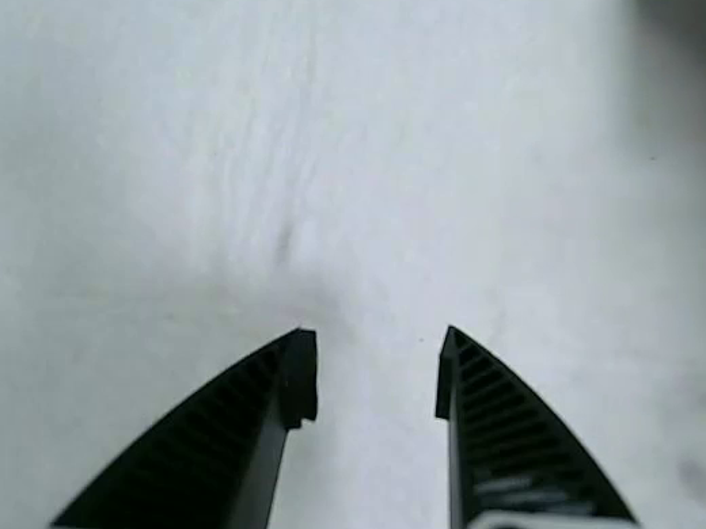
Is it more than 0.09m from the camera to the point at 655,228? yes
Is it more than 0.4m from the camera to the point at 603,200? no
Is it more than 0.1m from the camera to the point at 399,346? yes
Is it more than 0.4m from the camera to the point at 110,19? no
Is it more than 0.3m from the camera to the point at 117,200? no
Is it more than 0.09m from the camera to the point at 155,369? yes
